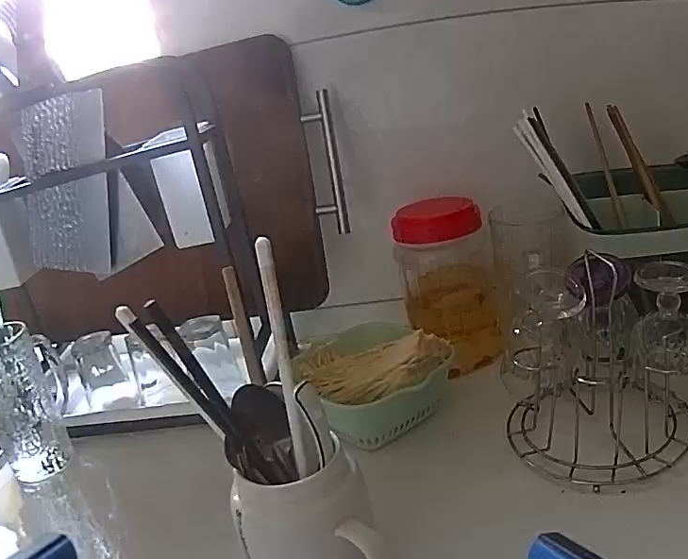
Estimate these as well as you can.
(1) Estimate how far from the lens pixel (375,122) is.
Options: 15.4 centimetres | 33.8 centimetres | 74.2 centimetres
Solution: 74.2 centimetres
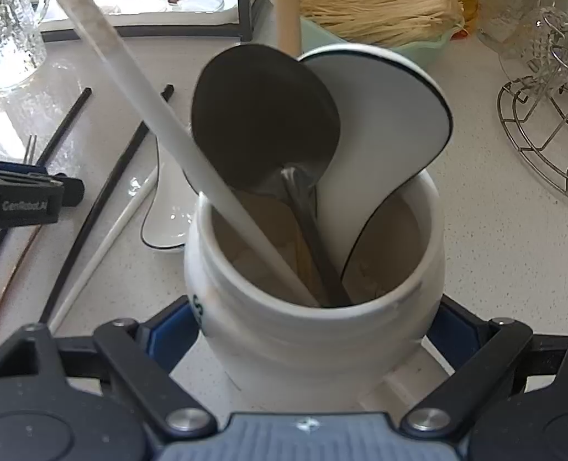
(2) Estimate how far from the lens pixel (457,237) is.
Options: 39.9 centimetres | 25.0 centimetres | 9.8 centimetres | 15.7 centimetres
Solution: 25.0 centimetres
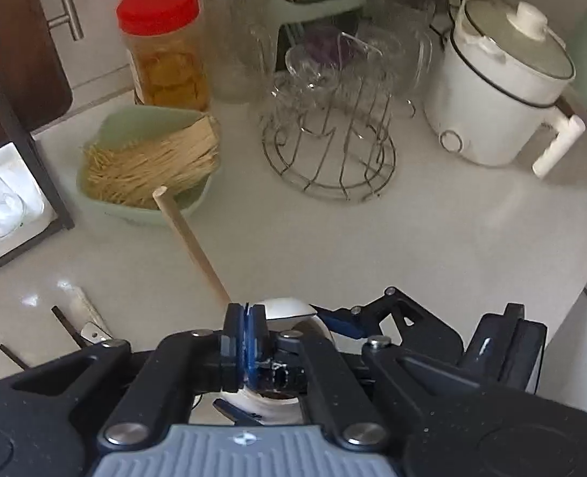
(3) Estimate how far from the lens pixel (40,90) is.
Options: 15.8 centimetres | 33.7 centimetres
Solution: 33.7 centimetres
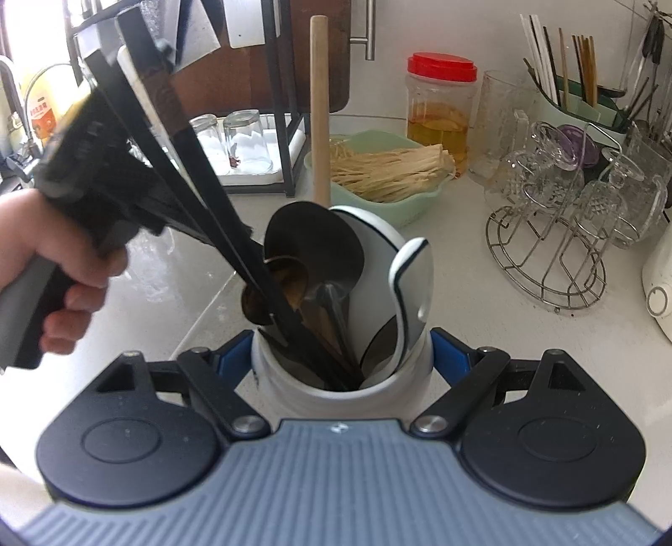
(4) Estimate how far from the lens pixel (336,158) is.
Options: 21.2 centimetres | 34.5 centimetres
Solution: 34.5 centimetres
